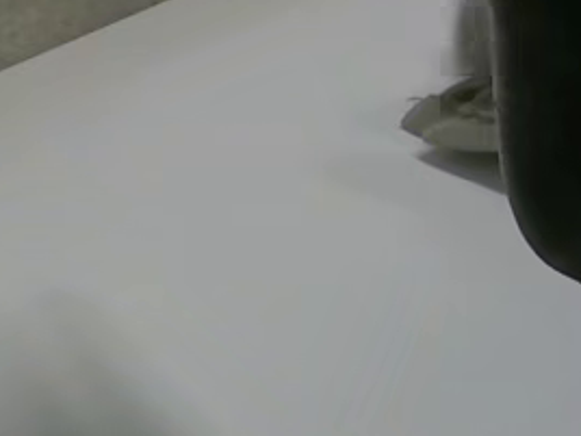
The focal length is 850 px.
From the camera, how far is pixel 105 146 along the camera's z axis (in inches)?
17.44

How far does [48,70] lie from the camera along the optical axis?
1.996 feet

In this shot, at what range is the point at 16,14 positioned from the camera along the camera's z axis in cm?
64.1

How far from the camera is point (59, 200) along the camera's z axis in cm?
39.7

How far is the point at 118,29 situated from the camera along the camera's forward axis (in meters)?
0.666
